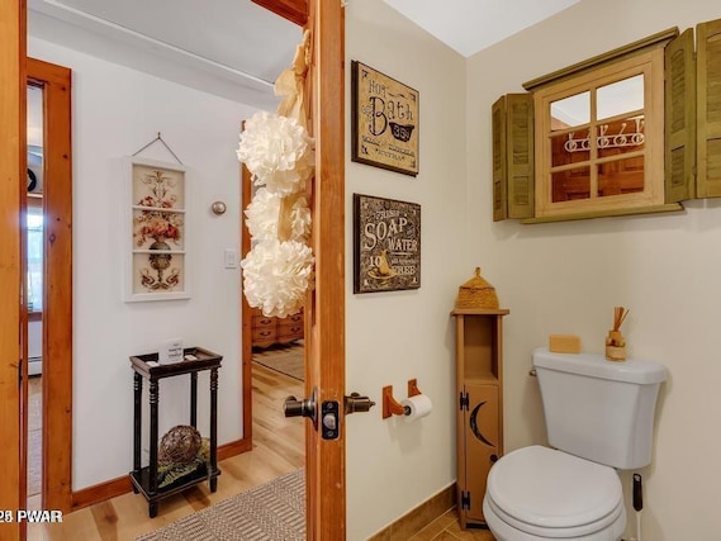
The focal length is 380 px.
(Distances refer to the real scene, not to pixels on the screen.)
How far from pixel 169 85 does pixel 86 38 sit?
1.43ft

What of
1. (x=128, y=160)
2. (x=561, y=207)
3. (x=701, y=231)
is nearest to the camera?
(x=701, y=231)

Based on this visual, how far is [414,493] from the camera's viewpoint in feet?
5.62

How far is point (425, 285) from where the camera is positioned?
1.75 m

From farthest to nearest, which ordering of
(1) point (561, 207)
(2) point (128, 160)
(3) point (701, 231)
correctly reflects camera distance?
(2) point (128, 160)
(1) point (561, 207)
(3) point (701, 231)

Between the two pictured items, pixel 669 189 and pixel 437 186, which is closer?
pixel 669 189

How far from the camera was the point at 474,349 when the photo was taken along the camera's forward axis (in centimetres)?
192

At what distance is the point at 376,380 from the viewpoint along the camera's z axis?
156 centimetres

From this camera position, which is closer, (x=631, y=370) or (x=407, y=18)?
(x=631, y=370)

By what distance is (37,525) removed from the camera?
1818 mm

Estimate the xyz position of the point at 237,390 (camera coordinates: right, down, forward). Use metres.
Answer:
(-0.79, 0.78, 2.46)

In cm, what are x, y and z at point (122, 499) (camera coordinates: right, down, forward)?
(-124, 120, 201)

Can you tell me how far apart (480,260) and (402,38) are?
1094 mm

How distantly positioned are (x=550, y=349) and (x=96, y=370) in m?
2.21

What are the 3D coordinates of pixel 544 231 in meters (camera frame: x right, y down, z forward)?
(0.85, -0.18, 1.73)

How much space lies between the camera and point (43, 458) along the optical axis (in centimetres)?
186

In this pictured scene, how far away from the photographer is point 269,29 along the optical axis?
174 cm

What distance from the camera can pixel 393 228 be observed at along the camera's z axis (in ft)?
5.26

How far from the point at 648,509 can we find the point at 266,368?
3.55m

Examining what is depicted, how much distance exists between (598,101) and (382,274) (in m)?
1.16

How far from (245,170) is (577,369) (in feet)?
7.00

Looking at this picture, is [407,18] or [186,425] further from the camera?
[186,425]

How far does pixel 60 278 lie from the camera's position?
1.85 m
